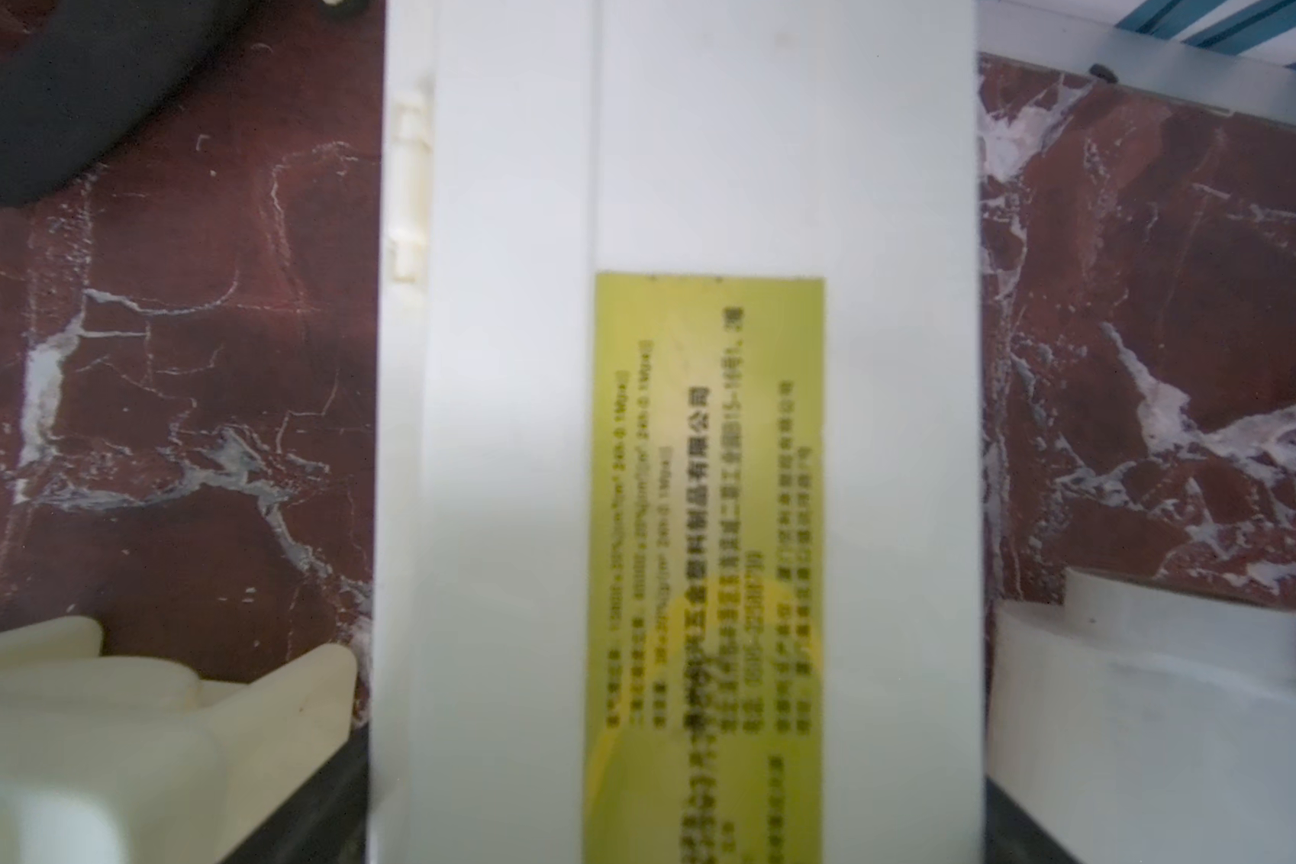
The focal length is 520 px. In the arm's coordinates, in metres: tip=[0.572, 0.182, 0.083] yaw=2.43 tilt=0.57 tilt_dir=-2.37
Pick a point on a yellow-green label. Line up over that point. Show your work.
Yellow-green label: pixel (701, 812)
Spot straight below the gripper: (644, 729)
Gap right in the picture: about 0.005 m
Gap up in the picture: about 0.005 m, after correcting for the viewing angle (in raw pixels, the point is below the landing spot)
Picture right, in the arm's axes = (cos(yaw), sin(yaw)) = (cos(2.43), sin(2.43)) = (-0.757, 0.653)
Picture up, in the arm's axes = (-sin(yaw), cos(yaw)) = (-0.653, -0.757)
Move = gap right * picture right + gap up * picture up = 0.005 * (-0.757, 0.653) + 0.005 * (-0.653, -0.757) = (-0.007, -0.001) m
New position = tip + move = (0.572, 0.182) + (-0.007, -0.001) = (0.565, 0.181) m
Distance to move = sqrt((-0.007)^2 + (-0.001)^2) = 0.007 m
Already lined up (within 0.02 m)? 0.007 < 0.02, so yes
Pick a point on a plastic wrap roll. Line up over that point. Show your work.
Plastic wrap roll: pixel (1190, 755)
Spot straight below the gripper: (644, 729)
Gap right in the picture: about 0.112 m
Gap up in the picture: about -0.008 m
Picture right, in the arm's axes = (cos(yaw), sin(yaw)) = (cos(2.43), sin(2.43)) = (-0.757, 0.653)
Picture up, in the arm's axes = (-sin(yaw), cos(yaw)) = (-0.653, -0.757)
Move = gap right * picture right + gap up * picture up = 0.112 * (-0.757, 0.653) + (-0.008) * (-0.653, -0.757) = (-0.080, 0.079) m
New position = tip + move = (0.572, 0.182) + (-0.080, 0.079) = (0.492, 0.261) m
Distance to move = sqrt((-0.080)^2 + 0.079^2) = 0.112 m
Already lined up (within 0.02 m)? 0.112 >= 0.02, so no
